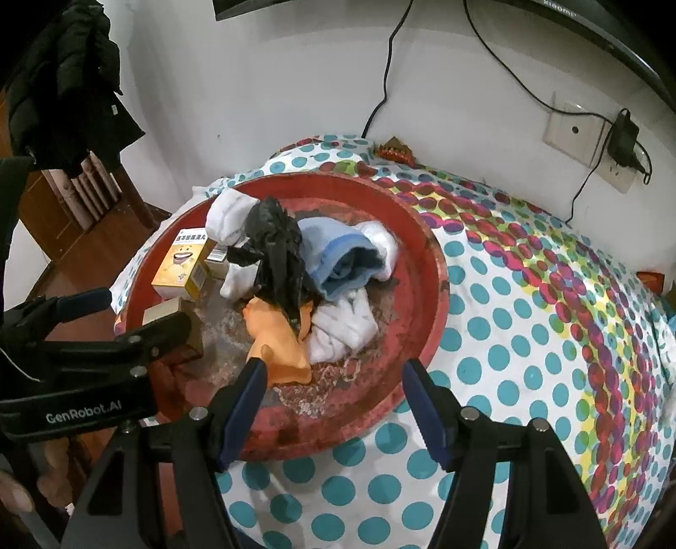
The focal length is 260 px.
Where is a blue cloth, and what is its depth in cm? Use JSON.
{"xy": [348, 248], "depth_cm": 18.1}
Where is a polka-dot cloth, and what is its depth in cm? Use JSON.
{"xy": [552, 332], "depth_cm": 19.9}
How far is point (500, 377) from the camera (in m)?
0.18
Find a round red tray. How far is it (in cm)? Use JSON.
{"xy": [355, 405], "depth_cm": 18.5}
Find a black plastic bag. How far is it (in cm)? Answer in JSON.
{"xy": [282, 283], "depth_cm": 15.4}
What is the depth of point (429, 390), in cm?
8.6
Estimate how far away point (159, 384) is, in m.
0.19
